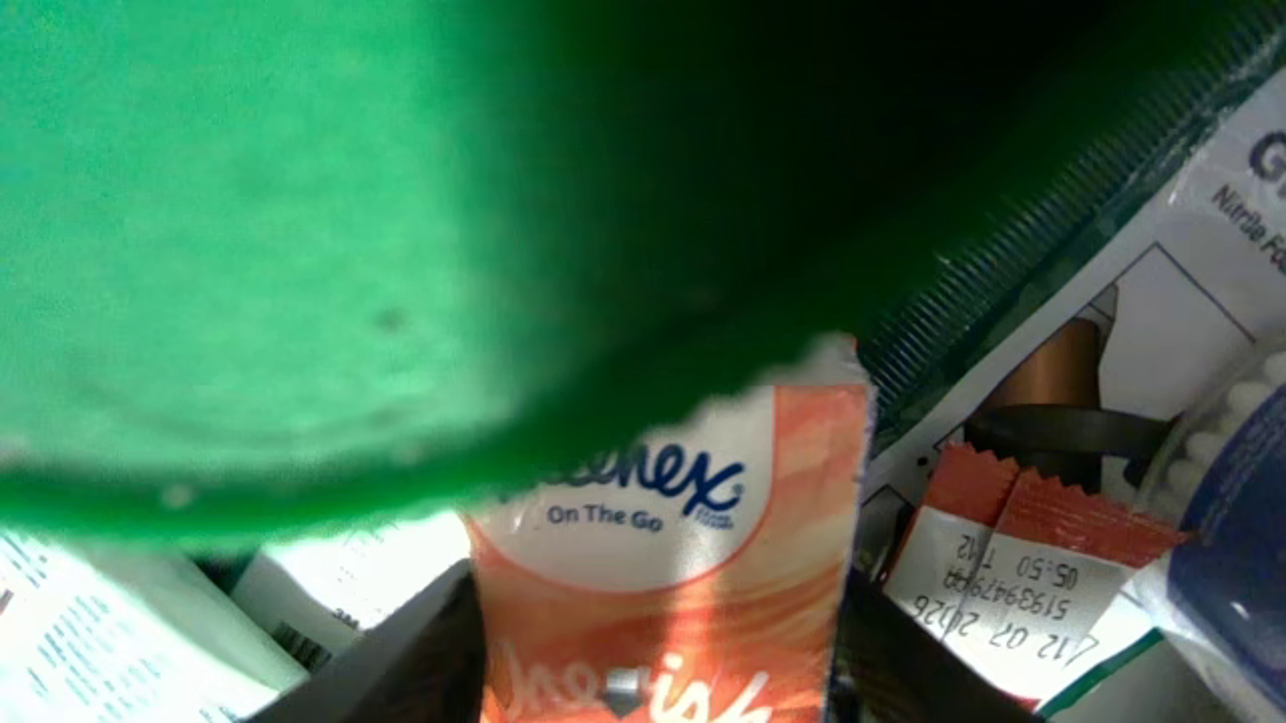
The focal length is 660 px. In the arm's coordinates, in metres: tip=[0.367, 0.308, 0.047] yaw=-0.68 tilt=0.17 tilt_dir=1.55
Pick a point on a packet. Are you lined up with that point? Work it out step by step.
Packet: at (664, 565)
Spot straight below the gripper: (640, 592)
Error right in the image: about 0.005 m
Error up in the image: about 0.017 m
Image right, in the arm's axes = (cos(yaw), sin(yaw)) = (cos(-0.68), sin(-0.68)) = (0.778, -0.629)
Image up, in the arm's axes = (-sin(yaw), cos(yaw)) = (0.629, 0.778)
Move = error right * image right + error up * image up = 0.005 * (0.778, -0.629) + 0.017 * (0.629, 0.778) = (0.015, 0.010) m
New position = tip + move = (0.367, 0.308) + (0.015, 0.010) = (0.382, 0.318) m
Length of the move = sqrt(0.015^2 + 0.010^2) = 0.018 m
Lined up (within 0.02 m)? 0.018 < 0.02, so yes
